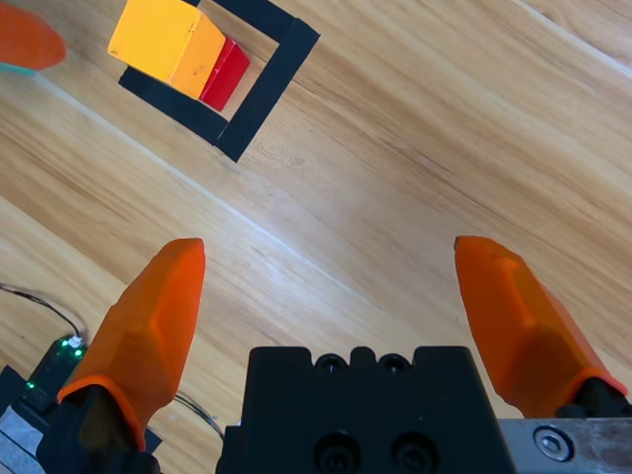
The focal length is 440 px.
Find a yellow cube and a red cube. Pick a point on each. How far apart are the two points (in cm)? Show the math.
Yellow cube: at (163, 38), depth ≈ 21.8 cm
Red cube: at (232, 62), depth ≈ 26.8 cm
Difference in the image plane ≈ 2.6 cm
Depth difference = 26.8 - 21.8 = 5.0 cm
Distance = √(difference in the image plane² + depth difference²) = √(2.6² + 5.0²) = 5.6 cm
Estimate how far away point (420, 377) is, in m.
0.077
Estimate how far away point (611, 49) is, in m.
0.273
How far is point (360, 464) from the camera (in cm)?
6.3
